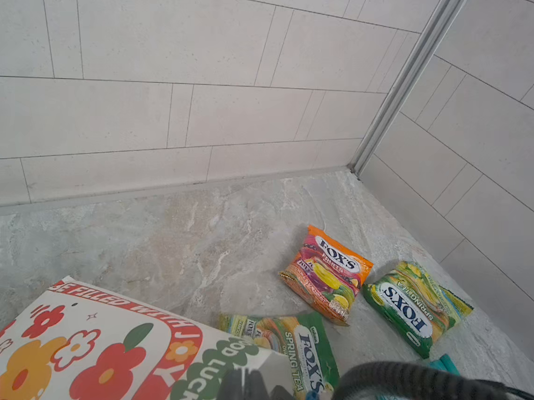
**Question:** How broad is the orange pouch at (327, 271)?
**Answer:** 0.119 m.

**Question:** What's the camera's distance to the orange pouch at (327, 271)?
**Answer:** 0.551 m.

